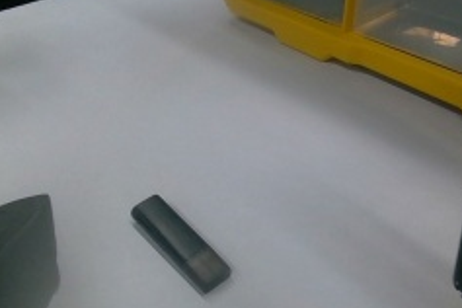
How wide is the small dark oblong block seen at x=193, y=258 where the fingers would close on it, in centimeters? 1.9 cm
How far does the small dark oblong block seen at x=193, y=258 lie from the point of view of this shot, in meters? It's roughly 0.196 m from the lens.
